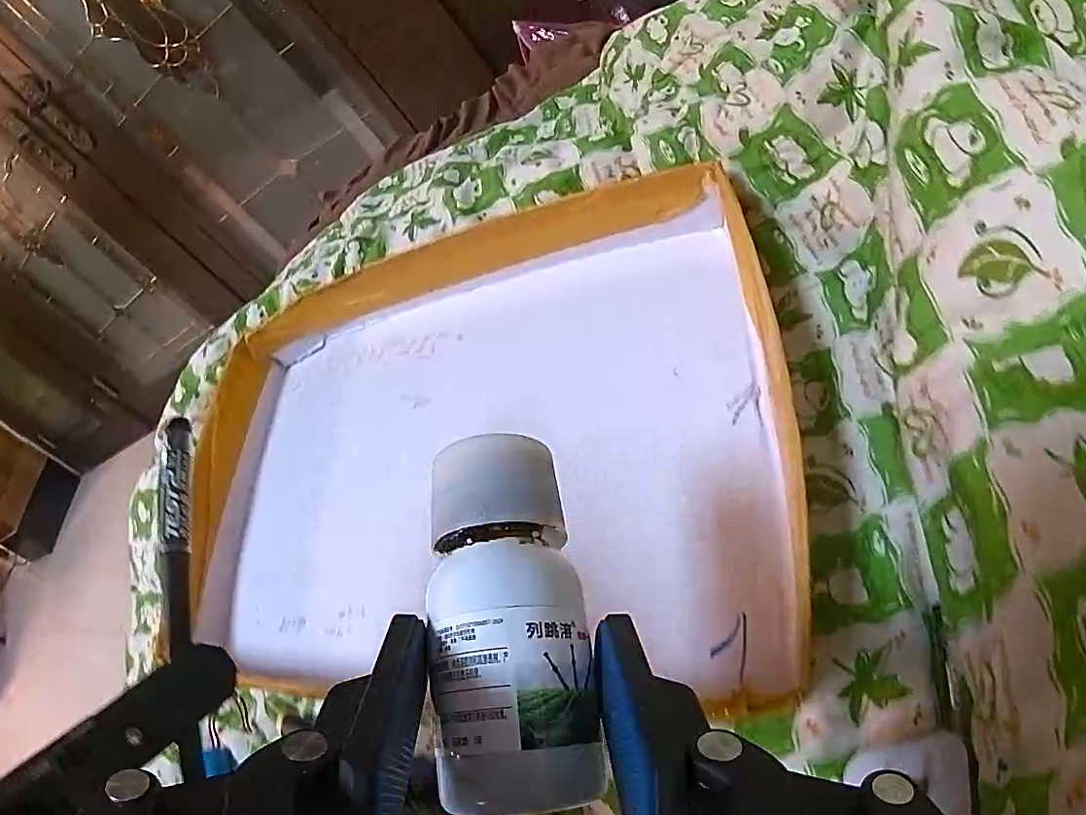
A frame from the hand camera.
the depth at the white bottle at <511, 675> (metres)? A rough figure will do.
0.10 m.
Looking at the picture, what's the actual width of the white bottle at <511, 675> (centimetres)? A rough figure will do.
3 cm.
